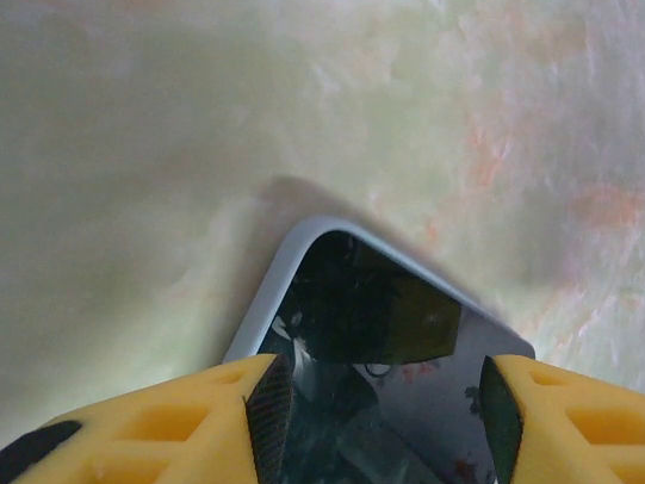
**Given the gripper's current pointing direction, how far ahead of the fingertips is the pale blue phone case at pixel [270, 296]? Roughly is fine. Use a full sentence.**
The approach depth from the fingertips to the pale blue phone case at pixel [270, 296] is about 3 cm.

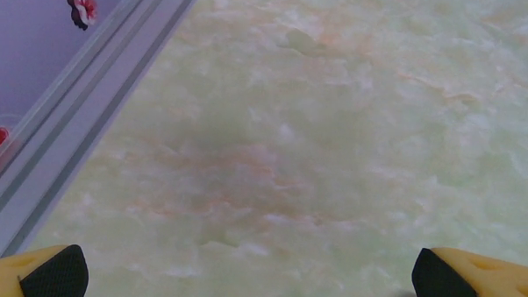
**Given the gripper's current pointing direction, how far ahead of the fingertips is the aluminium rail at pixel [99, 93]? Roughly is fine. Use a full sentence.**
The approach depth from the fingertips to the aluminium rail at pixel [99, 93] is about 22 cm.

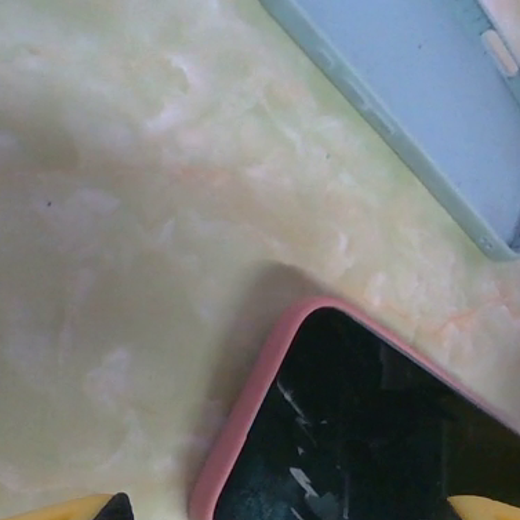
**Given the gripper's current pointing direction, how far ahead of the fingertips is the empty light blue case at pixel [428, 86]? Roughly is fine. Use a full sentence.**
The approach depth from the fingertips to the empty light blue case at pixel [428, 86] is about 15 cm.

